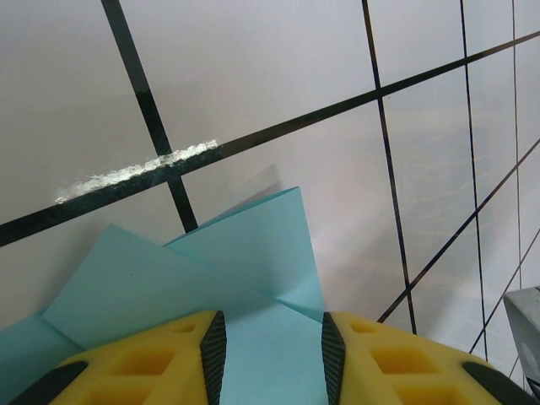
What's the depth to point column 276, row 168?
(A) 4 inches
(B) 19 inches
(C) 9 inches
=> A
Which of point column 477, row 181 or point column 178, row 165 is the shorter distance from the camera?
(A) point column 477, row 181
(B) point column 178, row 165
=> B
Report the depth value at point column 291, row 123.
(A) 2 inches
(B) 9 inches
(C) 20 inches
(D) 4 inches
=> D
